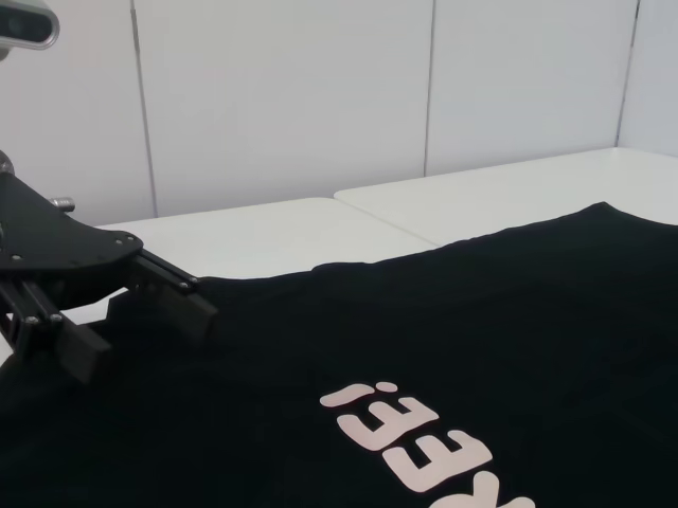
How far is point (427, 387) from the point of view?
1.301 feet

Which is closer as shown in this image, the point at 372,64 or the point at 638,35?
the point at 372,64

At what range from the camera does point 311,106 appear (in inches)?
32.46

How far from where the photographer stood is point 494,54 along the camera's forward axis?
0.915 m

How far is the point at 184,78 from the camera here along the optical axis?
746 millimetres

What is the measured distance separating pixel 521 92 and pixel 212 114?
1.537 ft

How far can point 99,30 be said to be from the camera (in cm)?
69.3

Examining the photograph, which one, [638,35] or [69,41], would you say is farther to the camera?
[638,35]

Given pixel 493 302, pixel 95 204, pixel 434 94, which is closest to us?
pixel 493 302

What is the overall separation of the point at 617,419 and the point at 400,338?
149 millimetres

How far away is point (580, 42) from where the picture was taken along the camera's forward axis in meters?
0.975

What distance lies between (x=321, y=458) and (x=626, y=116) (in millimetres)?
932

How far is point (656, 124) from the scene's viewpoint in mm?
1025

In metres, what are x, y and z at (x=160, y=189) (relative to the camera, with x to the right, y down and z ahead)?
(-0.222, -0.079, 0.774)

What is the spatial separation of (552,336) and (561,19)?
648 millimetres

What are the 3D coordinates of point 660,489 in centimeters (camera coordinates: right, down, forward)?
(15.2, 11.3, 31.3)

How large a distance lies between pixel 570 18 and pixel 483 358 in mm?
707

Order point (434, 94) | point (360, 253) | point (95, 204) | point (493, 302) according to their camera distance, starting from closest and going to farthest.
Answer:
point (493, 302)
point (360, 253)
point (95, 204)
point (434, 94)

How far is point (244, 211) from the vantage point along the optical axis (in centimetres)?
76.7

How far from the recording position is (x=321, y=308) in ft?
1.640

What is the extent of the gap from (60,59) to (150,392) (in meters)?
0.456

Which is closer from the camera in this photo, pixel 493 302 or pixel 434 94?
pixel 493 302

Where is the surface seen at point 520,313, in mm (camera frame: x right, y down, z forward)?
(135, 45, 498)
